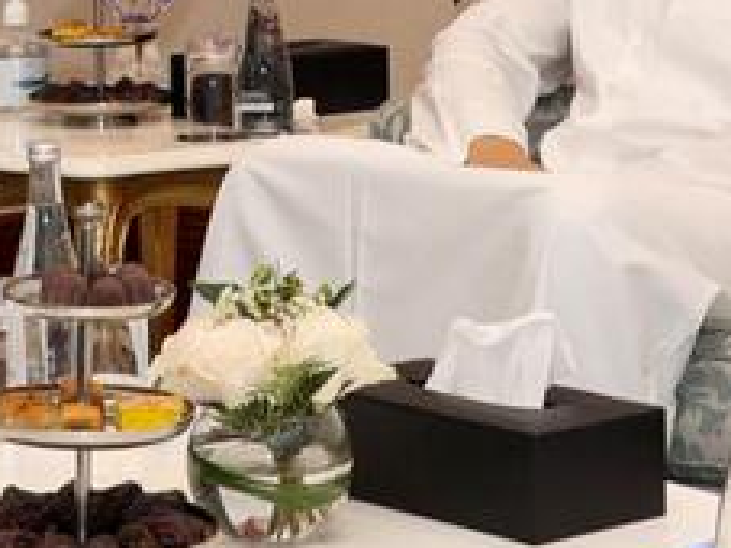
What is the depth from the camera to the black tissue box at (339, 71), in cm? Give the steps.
Edges: (291, 76), (391, 76)
True span across the line of sight ≈ 16.8 cm
Apparent span = 391 − 291 = 100 px
Focal length ≈ 3280 px
Depth = focal length × true span ÷ apparent span = 3280 × 16.8 ÷ 100 = 551.0 cm
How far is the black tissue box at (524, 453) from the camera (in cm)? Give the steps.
Edges: (342, 416), (668, 477)
True span across the line of sight ≈ 33.0 cm
Apparent span = √((668 − 342)² + (477 − 416)²) = 332 px
Depth = focal length × true span ÷ apparent span = 3280 × 33.0 ÷ 332 = 326.0 cm
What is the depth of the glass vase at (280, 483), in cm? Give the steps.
Edges: (187, 475), (351, 475)
True span across the line of sight ≈ 16.0 cm
Apparent span = 351 − 187 = 164 px
Depth = focal length × true span ÷ apparent span = 3280 × 16.0 ÷ 164 = 320.0 cm
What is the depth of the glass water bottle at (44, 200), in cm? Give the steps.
Edges: (50, 141), (36, 276)
True span across the line of sight ≈ 14.9 cm
Apparent span = √((50 − 36)² + (276 − 141)²) = 136 px
Depth = focal length × true span ÷ apparent span = 3280 × 14.9 ÷ 136 = 359.4 cm
